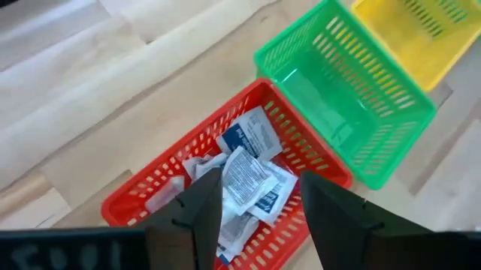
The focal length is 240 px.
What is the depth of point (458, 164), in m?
0.294
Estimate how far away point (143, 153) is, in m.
0.218
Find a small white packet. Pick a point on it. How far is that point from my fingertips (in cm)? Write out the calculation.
Where the fingertips would meet: pixel (265, 179), depth ≈ 11.0 cm
Small white packet: pixel (173, 187), depth ≈ 19.6 cm
Ahead = object depth − fingertip depth = 19.6 − 11.0 = 8.6 cm
Right of the fingertips ≈ -6.6 cm
Down from the fingertips ≈ 2.2 cm
Straight-line distance = √(ahead² + right² + down²) = √(8.6² + (-6.6)² + 2.2²) = 11.1 cm
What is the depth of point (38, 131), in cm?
20.3
